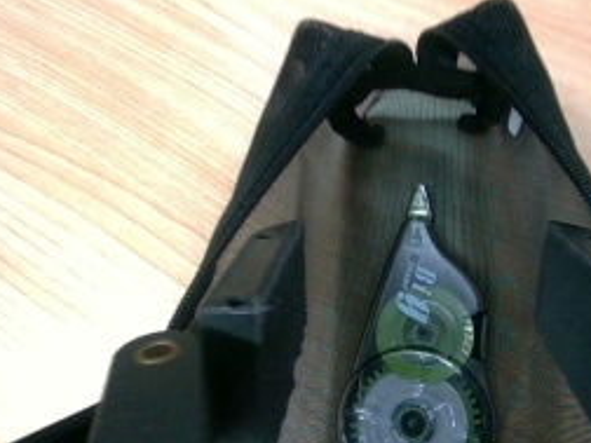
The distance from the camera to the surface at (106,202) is 8.6in.
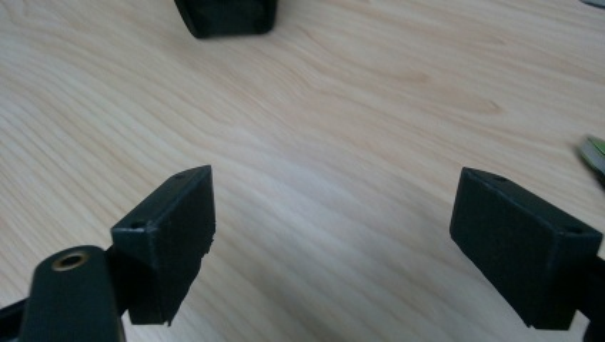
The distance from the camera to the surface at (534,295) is 2.6in.
